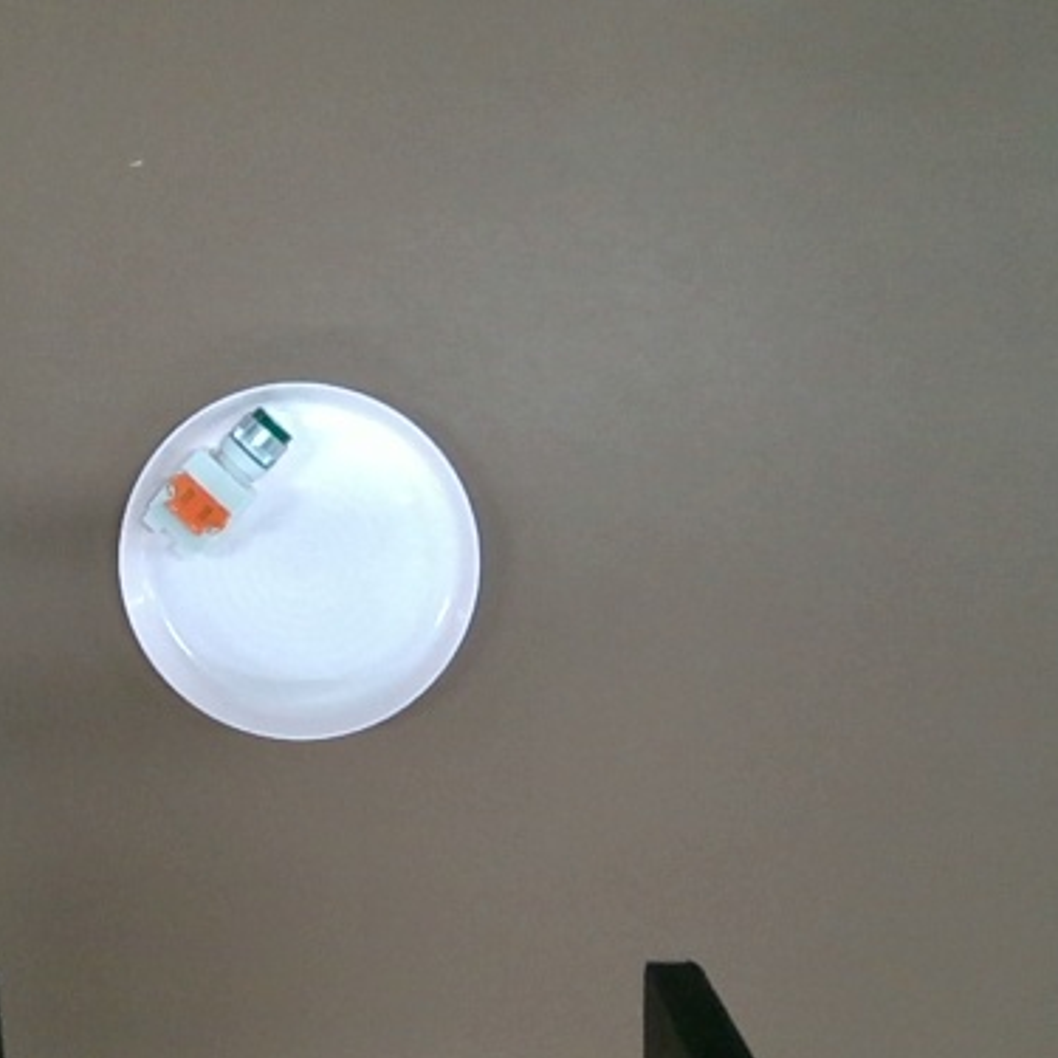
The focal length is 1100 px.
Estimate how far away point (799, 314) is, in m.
0.560
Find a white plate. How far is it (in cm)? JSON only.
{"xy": [323, 610], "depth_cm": 57.7}
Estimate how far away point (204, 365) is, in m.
0.558
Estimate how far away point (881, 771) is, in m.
0.598
